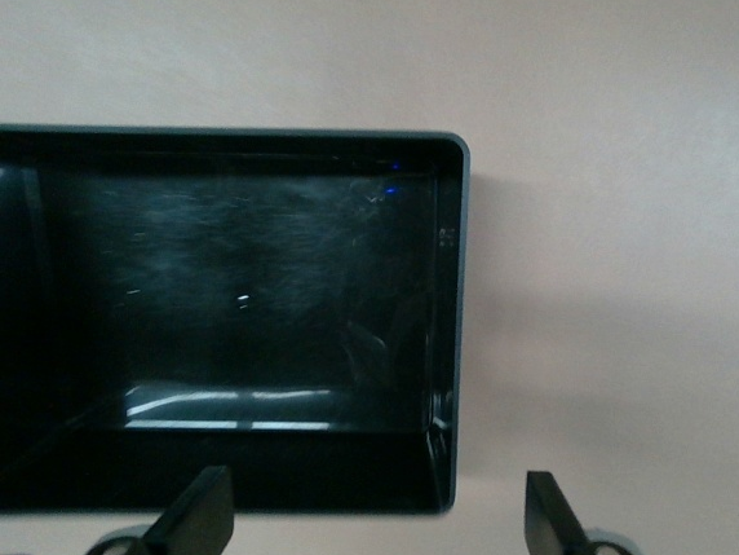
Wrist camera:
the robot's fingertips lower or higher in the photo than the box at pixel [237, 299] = Lower
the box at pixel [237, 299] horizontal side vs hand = Left
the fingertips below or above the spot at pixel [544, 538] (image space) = Above
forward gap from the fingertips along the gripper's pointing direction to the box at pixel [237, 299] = 9.5 in
